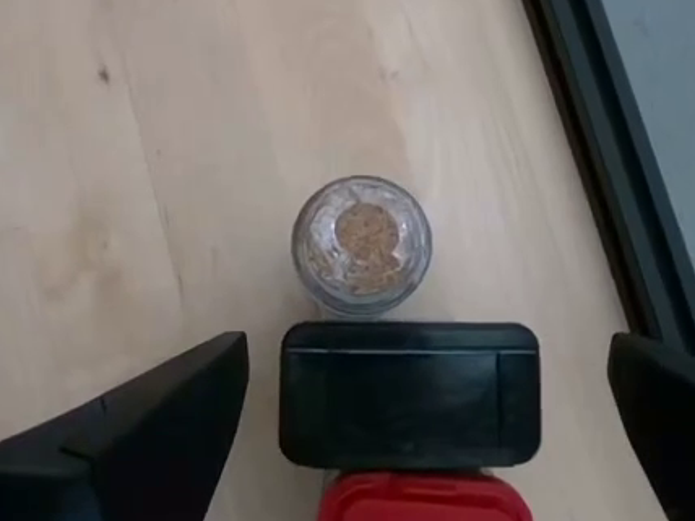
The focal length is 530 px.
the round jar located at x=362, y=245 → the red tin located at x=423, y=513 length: 6.5 centimeters
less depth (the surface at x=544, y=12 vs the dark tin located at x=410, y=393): the dark tin located at x=410, y=393
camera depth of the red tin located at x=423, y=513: 11.1 centimeters
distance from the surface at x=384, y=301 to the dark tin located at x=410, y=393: 3.4 centimeters
